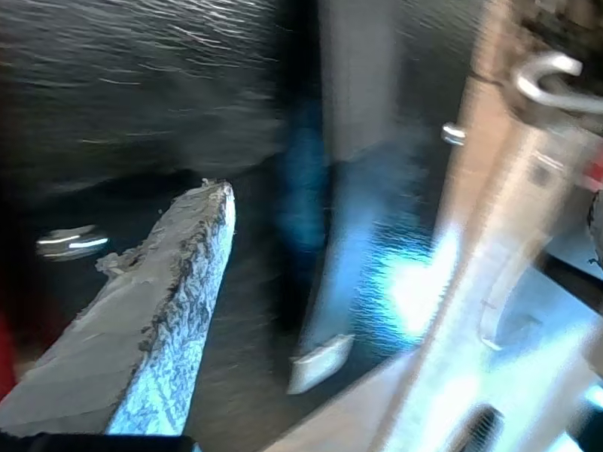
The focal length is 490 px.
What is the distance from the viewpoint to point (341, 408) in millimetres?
514

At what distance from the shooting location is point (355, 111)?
339mm

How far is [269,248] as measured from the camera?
339 mm

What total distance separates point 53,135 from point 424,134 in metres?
0.275

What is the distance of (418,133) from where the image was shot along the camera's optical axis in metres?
0.396

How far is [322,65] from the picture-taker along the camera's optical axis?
30.5cm

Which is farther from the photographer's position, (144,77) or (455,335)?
(455,335)

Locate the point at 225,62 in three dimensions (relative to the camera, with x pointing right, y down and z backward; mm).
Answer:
(-39, -86, -265)

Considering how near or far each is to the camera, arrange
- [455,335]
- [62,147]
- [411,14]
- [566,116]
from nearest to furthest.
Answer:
[62,147]
[411,14]
[566,116]
[455,335]

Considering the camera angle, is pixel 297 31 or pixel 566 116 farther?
pixel 566 116

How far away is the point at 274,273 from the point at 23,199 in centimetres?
16.3

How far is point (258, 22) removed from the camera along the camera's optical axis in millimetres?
266

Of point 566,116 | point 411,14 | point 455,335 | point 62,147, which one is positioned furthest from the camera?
point 455,335

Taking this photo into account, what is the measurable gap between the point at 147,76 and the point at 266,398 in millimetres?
280

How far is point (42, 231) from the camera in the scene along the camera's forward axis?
0.245 metres

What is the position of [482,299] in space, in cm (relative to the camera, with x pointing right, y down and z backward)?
(26.1, 10.6, -66.7)

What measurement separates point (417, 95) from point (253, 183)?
0.519ft

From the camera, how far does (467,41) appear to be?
39.0cm

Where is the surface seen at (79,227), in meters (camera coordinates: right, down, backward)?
(-0.106, 0.001, -0.254)

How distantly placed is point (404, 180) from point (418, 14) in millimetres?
134

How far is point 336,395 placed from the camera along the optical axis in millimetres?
494

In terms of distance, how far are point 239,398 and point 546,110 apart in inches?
16.39

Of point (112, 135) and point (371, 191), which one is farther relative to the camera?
point (371, 191)
